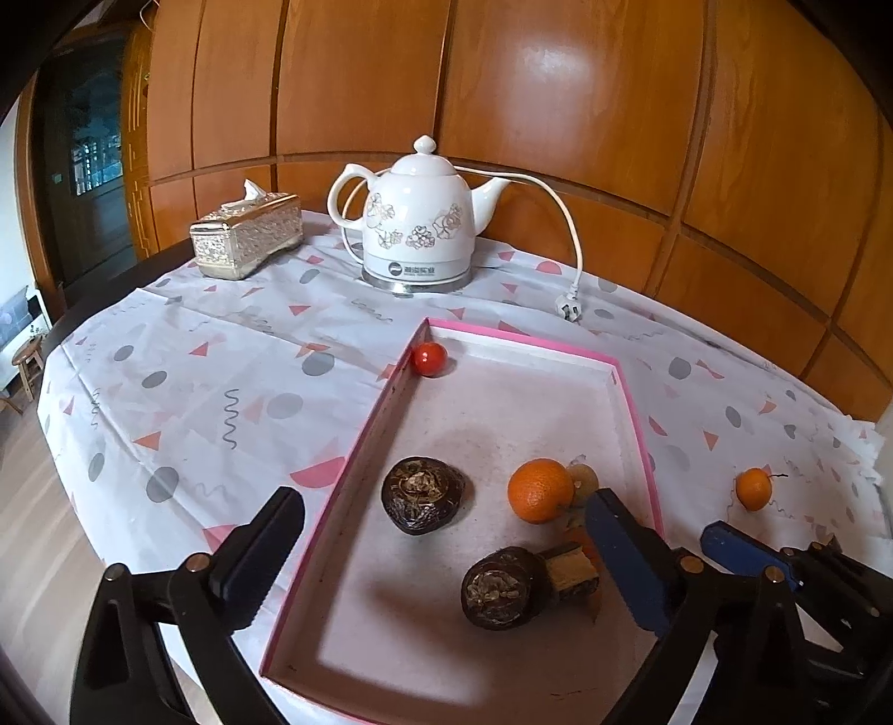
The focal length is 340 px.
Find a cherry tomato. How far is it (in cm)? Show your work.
Location: (429, 358)
Opposite edges: (430, 341), (430, 376)
Size in pixels = 376 - 341 = 35 px
Physical size ≈ 2.9 cm
Depth = focal length · physical size / size in pixels = 340 · 2.9 / 35 = 28.2 cm
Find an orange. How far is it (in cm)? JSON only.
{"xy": [541, 487], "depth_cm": 17.7}
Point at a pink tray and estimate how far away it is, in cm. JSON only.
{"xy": [373, 638], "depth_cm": 13.6}
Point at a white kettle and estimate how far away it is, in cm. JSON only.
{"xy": [419, 222], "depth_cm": 36.0}
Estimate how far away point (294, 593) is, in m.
0.13
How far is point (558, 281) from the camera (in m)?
0.46
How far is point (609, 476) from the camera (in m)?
0.23
